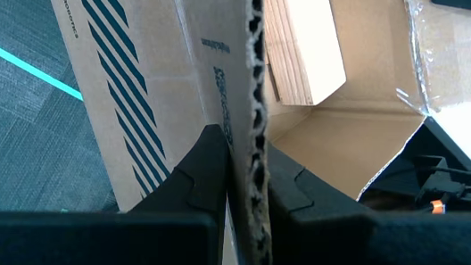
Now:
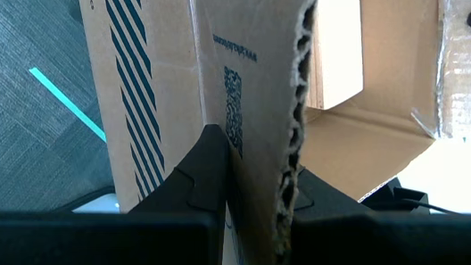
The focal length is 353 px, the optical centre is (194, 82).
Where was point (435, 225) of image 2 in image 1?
on the gripper
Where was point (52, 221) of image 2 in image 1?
on the gripper
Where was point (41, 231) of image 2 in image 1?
on the gripper
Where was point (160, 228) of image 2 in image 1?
on the gripper
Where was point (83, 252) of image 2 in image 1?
on the gripper
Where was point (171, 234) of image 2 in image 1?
on the gripper
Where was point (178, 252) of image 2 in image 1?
on the gripper
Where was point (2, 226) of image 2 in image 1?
on the gripper
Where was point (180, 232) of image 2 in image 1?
on the gripper
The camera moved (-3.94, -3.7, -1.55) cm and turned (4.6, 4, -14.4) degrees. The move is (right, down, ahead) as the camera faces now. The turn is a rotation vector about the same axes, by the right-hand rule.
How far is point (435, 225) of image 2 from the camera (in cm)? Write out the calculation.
In image 1: it moves with the camera, so can't triangulate
Depth: about 3.4 cm
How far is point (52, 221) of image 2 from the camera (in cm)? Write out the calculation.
In image 1: it moves with the camera, so can't triangulate
Depth: about 3.3 cm
